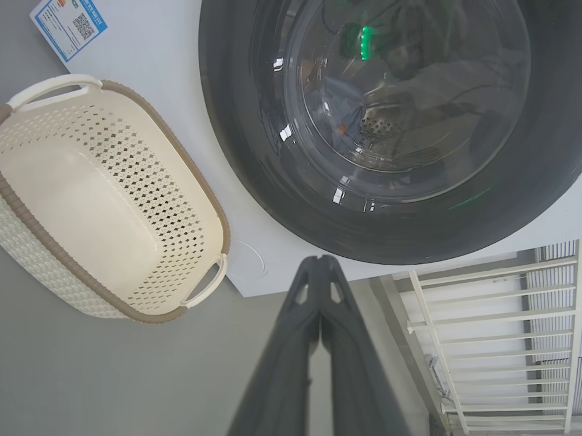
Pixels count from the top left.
Where along the depth axis is point column 515, row 269, counting from the camera? Reply in plain English.
Answer:
Around 128.4 cm.
Estimate, in the real 3D scene, the distance from point column 187, row 160 to point column 90, row 181. Reply in plain English.
Answer:
Close to 14.8 cm.
does point column 187, row 160 exceed 30 cm in distance from the camera
Answer:
yes
Point column 489, row 177 closer than point column 367, row 209?
Answer:
yes
At what distance from the camera does point column 90, row 181 appear? Reply in plain English.
Answer:
47.0 cm or so.
